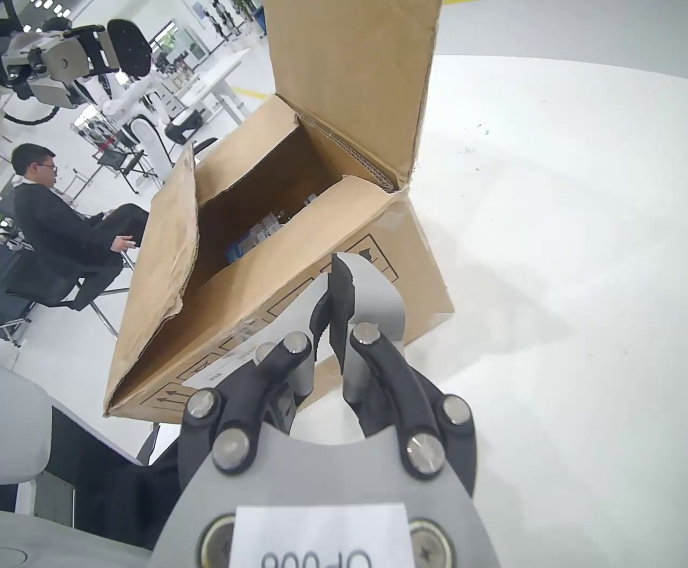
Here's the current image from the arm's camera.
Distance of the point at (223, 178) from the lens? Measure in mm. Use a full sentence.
From where the picture was taken, the point at (223, 178) is about 288 millimetres away.

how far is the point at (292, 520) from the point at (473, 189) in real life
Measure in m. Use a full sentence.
The distance from the point at (473, 189) to the point at (292, 520) is 0.336 metres.

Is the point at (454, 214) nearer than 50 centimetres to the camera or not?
yes

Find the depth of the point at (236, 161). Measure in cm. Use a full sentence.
The z-distance from the camera to the point at (236, 161) is 29.2 centimetres.

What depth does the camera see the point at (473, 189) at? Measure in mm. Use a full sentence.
From the viewpoint of this photo, the point at (473, 189) is 295 millimetres away.

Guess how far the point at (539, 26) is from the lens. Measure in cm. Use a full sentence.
In camera coordinates, the point at (539, 26) has a depth of 124.0 centimetres.

